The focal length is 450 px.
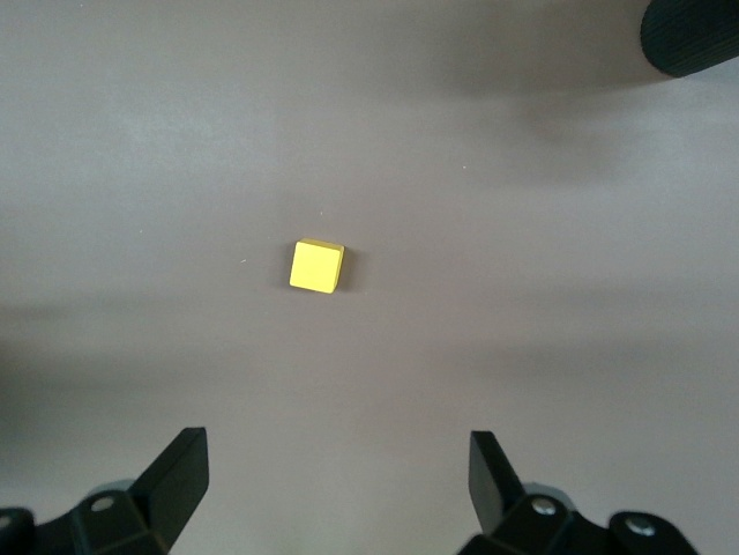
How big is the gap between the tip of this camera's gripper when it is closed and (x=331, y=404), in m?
0.419

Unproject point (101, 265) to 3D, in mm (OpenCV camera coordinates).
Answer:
(-335, -17, 547)

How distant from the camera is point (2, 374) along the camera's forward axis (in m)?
0.579

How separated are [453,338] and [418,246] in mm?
120

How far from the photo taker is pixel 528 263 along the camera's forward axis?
526 mm

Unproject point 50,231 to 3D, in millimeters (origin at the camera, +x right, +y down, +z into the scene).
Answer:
(-395, -58, 542)

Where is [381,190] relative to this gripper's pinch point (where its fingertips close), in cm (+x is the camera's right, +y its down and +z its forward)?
(2.1, -16.3, 35.4)

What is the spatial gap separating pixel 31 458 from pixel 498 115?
74.5cm

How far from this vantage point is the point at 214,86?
0.503 m

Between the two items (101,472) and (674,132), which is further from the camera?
(101,472)

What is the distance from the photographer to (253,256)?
53.8 cm

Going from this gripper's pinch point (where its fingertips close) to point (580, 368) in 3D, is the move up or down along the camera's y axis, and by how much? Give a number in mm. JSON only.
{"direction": "down", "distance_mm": 50}

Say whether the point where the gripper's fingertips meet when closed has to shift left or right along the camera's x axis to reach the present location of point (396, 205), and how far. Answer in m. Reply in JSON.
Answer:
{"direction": "right", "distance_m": 0.039}

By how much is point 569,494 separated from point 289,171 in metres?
0.541

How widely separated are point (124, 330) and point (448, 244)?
1.374 feet

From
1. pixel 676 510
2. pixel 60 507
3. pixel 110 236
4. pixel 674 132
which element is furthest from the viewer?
pixel 60 507

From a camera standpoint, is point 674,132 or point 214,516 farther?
point 214,516

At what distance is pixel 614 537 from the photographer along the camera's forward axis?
0.310 feet

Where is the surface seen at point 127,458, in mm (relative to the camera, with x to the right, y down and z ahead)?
(-329, 240, 594)

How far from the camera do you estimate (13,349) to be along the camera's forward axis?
0.572m

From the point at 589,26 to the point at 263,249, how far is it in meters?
0.439

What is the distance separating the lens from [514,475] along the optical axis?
119mm

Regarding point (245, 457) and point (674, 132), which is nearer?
point (674, 132)

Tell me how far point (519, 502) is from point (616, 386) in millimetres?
521

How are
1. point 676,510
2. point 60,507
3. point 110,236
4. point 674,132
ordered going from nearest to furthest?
point 674,132 → point 110,236 → point 676,510 → point 60,507

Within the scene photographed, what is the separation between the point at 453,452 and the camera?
57.4cm

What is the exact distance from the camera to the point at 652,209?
1.672 feet
